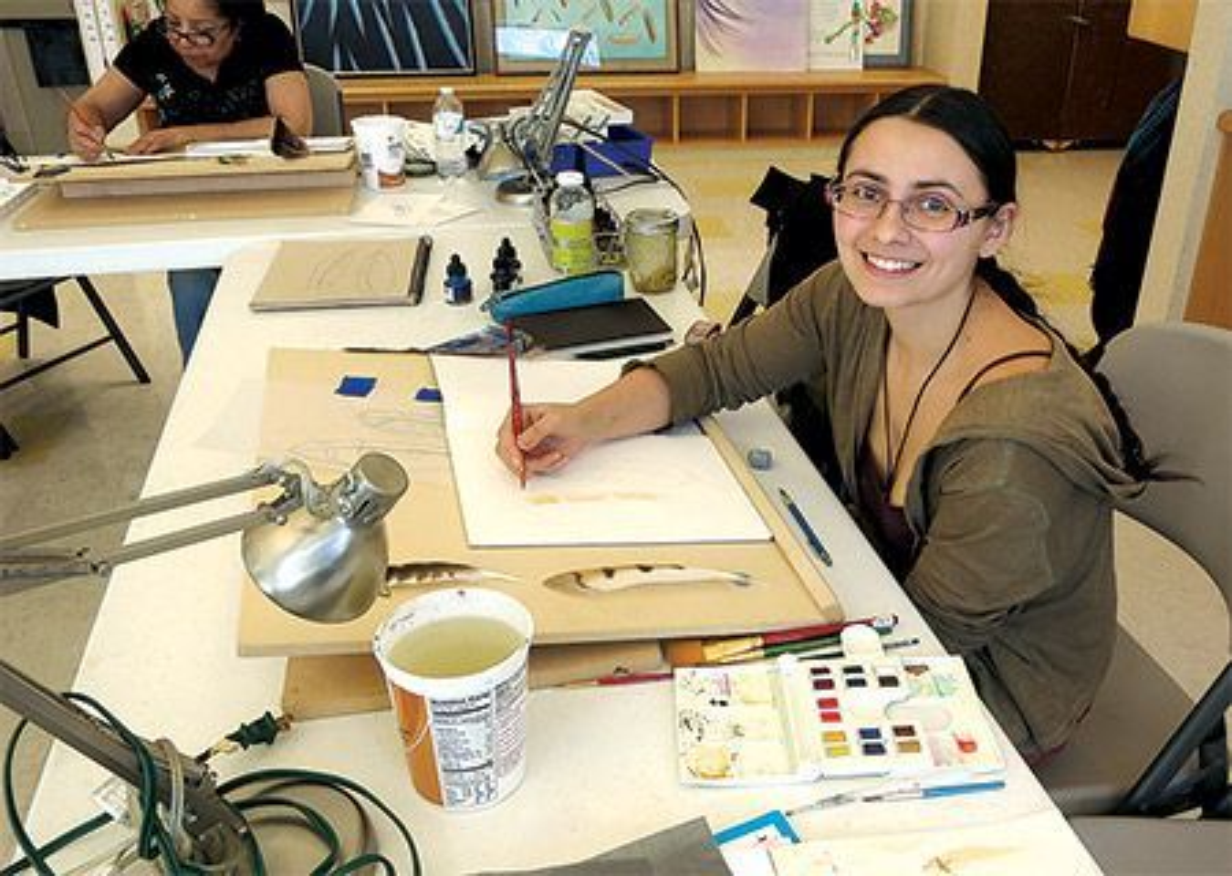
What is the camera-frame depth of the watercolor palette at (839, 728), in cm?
82.6
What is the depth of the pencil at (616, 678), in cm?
89.9
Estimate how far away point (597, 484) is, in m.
1.11
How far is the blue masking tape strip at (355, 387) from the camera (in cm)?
131.0
